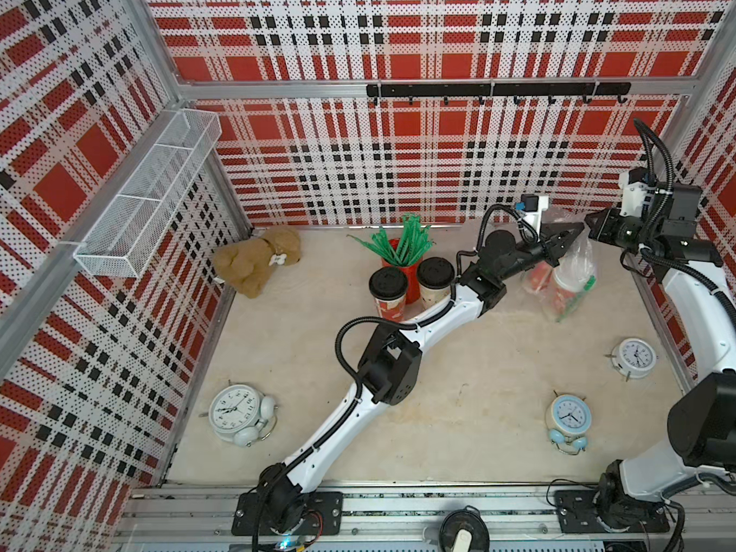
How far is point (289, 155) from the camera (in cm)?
107.9
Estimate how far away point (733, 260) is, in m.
0.84
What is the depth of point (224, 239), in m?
1.17
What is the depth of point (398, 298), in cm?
87.5
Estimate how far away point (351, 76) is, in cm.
90.5
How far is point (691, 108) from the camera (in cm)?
92.5
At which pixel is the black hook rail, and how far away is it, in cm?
(437, 89), 89.6 cm
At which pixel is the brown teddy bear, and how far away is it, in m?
(247, 265), 0.993 m
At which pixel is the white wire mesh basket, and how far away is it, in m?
(128, 233), 0.708 m
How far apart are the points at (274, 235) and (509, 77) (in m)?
0.71
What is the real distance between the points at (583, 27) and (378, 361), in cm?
79.4
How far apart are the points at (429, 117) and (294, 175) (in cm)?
42.1
